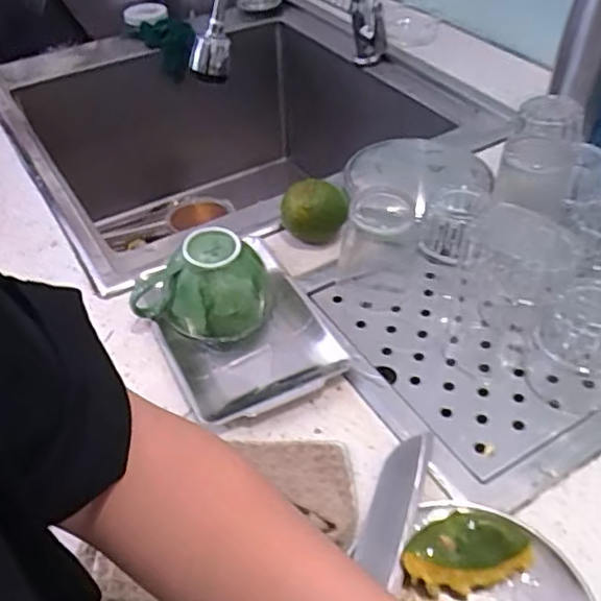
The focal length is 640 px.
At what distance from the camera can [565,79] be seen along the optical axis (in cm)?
76.9

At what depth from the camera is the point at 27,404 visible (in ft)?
0.808

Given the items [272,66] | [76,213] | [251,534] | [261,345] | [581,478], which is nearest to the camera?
[251,534]

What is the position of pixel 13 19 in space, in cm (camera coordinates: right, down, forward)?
(-49.8, -48.7, 110.8)

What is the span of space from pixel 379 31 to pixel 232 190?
510 mm

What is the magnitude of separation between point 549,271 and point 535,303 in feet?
0.118

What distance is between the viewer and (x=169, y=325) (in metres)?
0.590

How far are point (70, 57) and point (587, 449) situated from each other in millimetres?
1323

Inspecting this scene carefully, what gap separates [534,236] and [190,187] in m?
1.025

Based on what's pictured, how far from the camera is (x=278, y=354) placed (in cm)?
57.5

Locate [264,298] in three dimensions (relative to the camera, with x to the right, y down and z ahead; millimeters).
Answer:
(-34, -1, 604)

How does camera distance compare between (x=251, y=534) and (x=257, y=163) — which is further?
(x=257, y=163)

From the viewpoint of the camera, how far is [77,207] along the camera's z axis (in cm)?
72.2

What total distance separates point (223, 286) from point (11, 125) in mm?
511

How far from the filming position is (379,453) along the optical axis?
1.611ft

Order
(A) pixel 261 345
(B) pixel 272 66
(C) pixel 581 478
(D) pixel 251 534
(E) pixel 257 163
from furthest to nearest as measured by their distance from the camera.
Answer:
(E) pixel 257 163
(B) pixel 272 66
(A) pixel 261 345
(C) pixel 581 478
(D) pixel 251 534

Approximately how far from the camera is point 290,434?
0.510 metres

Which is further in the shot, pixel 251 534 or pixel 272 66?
pixel 272 66

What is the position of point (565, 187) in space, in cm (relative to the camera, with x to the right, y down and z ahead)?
(26.7, -11.4, 64.5)

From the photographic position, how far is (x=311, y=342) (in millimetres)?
572

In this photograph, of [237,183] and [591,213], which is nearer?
[591,213]

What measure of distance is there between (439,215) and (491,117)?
14.80 inches

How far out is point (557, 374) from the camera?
0.536 meters
